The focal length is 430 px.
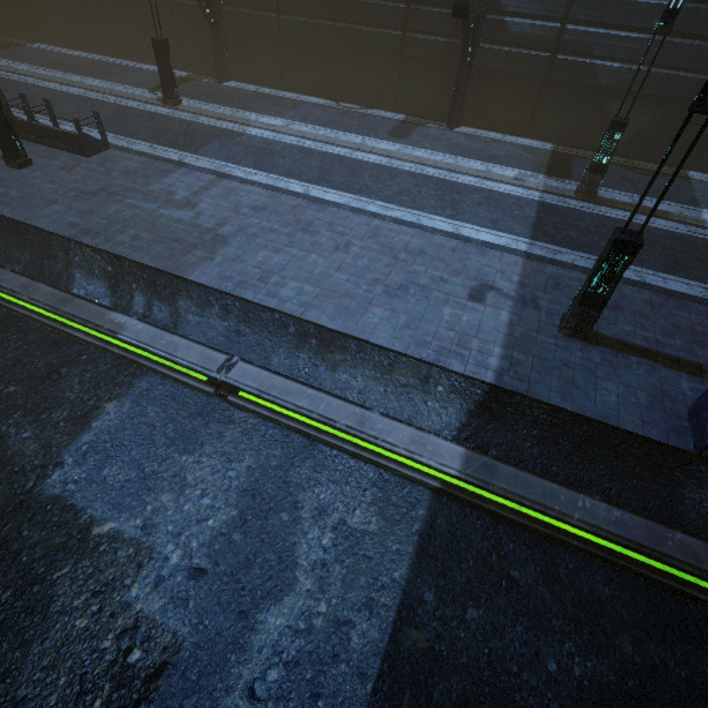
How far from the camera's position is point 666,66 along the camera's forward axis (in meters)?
15.4

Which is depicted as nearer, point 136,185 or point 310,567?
point 310,567

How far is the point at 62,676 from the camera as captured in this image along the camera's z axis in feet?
19.4

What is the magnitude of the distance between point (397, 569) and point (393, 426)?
94.2 inches

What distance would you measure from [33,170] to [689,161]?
2393 centimetres

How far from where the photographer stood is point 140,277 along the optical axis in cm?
1076

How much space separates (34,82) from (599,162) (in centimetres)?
2476

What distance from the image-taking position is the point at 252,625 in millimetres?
6508

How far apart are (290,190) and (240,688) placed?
41.4 feet

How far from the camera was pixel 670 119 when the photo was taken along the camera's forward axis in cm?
1645

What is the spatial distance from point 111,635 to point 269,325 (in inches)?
244

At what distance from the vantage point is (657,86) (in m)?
15.8

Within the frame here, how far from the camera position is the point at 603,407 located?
8.48 m

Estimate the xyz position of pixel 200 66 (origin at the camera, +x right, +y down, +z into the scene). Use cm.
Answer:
(-812, -1519, 2208)

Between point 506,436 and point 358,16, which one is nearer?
point 506,436

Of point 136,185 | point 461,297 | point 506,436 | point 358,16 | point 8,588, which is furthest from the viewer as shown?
point 358,16

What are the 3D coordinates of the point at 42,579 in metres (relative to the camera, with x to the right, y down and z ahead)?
(-4.85, 3.49, 6.67)

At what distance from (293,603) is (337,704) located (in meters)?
1.38

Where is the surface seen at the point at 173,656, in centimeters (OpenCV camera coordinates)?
(-256, 427, 617)

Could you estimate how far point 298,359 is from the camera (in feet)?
32.0

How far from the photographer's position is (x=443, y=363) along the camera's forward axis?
8984 mm

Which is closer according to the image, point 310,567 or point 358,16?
point 310,567

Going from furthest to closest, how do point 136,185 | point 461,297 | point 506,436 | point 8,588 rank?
point 136,185
point 461,297
point 506,436
point 8,588
